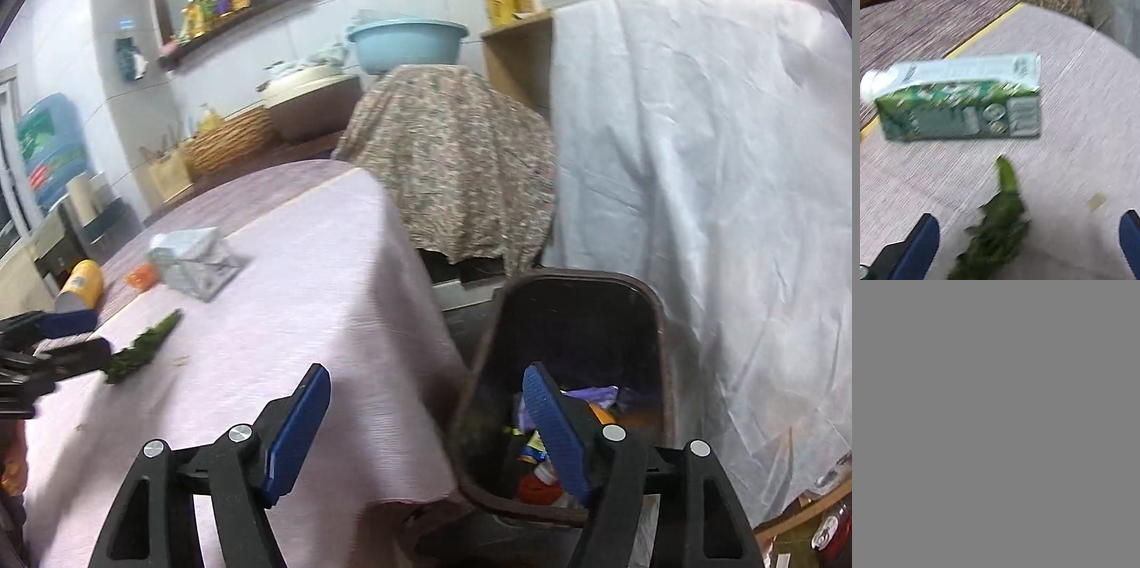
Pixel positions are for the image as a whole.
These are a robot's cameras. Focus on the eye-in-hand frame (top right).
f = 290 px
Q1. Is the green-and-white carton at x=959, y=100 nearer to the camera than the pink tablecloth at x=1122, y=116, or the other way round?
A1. The green-and-white carton.

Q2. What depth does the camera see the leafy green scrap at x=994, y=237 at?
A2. 5.7 inches.

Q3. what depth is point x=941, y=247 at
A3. 6.1 inches.

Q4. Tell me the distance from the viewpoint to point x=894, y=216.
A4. 6.7 inches.

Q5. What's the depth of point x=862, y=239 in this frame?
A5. 6.3 inches.

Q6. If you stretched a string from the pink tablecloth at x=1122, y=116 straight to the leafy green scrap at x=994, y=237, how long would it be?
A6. 5.4 inches.

